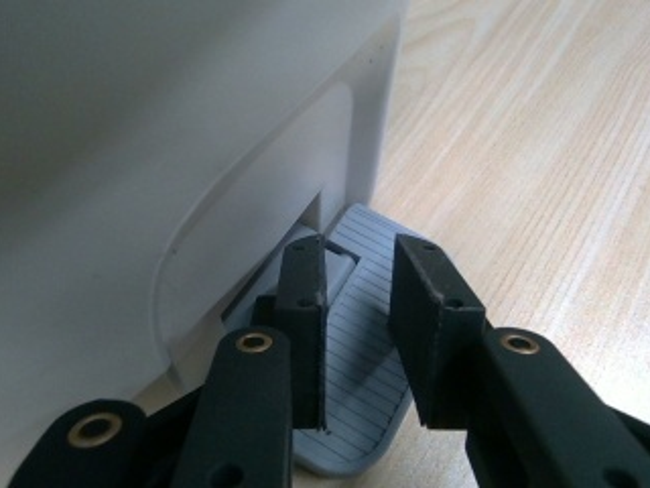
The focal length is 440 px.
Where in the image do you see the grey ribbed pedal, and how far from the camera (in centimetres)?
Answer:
x=358, y=417, 8.8 cm
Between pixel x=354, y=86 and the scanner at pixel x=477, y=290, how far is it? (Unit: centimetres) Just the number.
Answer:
not visible
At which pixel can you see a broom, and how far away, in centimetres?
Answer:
broom not visible
